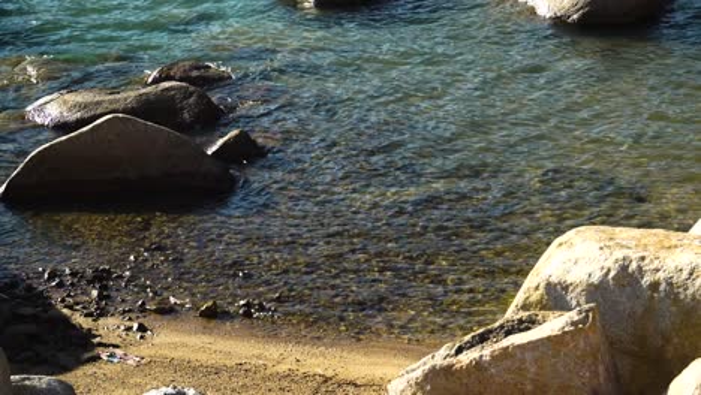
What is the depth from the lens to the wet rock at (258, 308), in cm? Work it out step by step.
Opposite edges: (237, 308), (275, 308)
Actual size parallel to the image plane ≈ 32.6 cm
Size in pixels = 275 - 237 = 38 px
Focal length ≈ 1270 px
Distance from the camera = focal length × actual size / size in pixels = 1270 × 32.6 / 38 = 1089.5 cm
